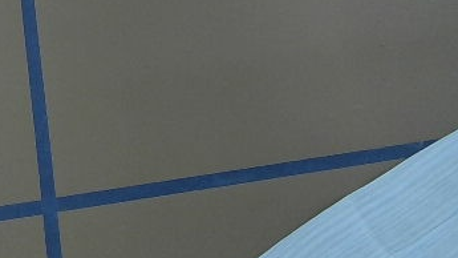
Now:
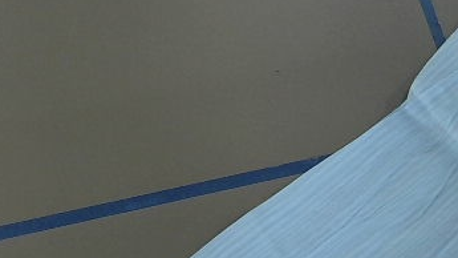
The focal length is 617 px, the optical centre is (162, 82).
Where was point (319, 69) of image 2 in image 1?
[428, 46]
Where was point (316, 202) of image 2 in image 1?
[420, 190]
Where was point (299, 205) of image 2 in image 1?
[401, 192]
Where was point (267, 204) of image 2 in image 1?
[367, 188]
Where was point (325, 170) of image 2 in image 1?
[432, 156]
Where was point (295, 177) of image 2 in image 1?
[397, 162]
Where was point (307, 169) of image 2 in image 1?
[411, 154]
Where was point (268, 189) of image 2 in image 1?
[367, 173]
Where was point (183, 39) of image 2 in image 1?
[281, 6]
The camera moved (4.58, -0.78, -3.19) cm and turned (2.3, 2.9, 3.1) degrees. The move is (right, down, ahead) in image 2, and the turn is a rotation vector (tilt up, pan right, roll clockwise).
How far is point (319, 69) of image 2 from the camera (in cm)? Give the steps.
Match in image 1: (428, 46)
Lens distortion: small
Corrected for the turn = (428, 46) rotated by (-2.3, -2.9, -3.1) degrees = (390, 58)
Disparity in x = 390 - 319 = 71 px
Pixels from centre = 390 - 162 = 228 px
Depth = (focal length * move right - pixels from centre * move ahead) / disparity = (617 * 4.58 - 228 * (-3.19)) / 71 = (2825.86 - (-727.32)) / 71 = 3553.18 / 71 = 50.0 cm
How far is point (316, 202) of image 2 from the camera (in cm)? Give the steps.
Match in image 1: (420, 190)
Lens distortion: small
Corrected for the turn = (420, 190) rotated by (-2.3, -2.9, -3.1) degrees = (392, 200)
Disparity in x = 392 - 316 = 76 px
Pixels from centre = 392 - 162 = 230 px
Depth = (focal length * move right - pixels from centre * move ahead) / disparity = (617 * 4.58 - 230 * (-3.19)) / 76 = (2825.86 - (-733.7)) / 76 = 3559.56 / 76 = 46.8 cm
